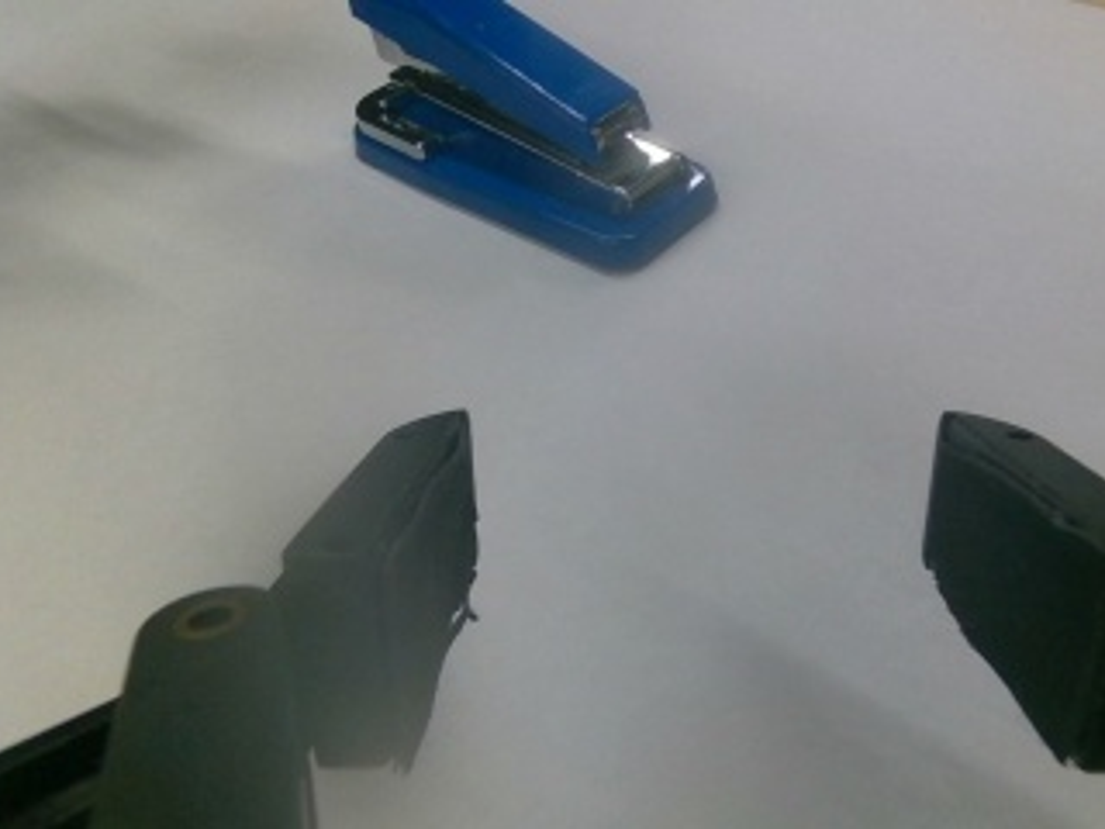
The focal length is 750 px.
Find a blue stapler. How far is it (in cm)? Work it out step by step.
Location: (505, 122)
Edges: (483, 213), (561, 44)
Size in the image = sqrt((561 - 483)^2 + (213 - 44)^2) = 186 px
Real size ≈ 5.4 cm
Distance = focal length * real size / size in the image = 750 * 5.4 / 186 = 21.8 cm
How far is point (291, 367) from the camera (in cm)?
20.2
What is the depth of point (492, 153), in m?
0.236
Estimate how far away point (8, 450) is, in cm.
18.9
